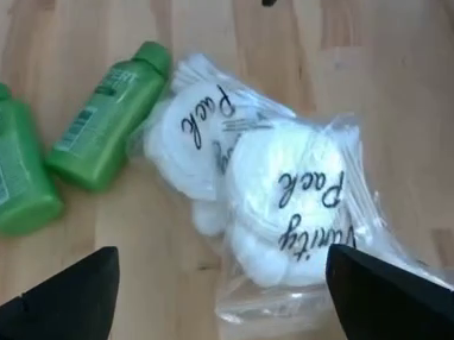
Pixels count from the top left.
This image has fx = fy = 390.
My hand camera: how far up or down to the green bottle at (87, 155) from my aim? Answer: 6 mm up in the tool frame.
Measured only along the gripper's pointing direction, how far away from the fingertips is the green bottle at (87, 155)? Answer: 104 mm or so.
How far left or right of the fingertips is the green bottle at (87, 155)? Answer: Roughly 68 mm to the left.
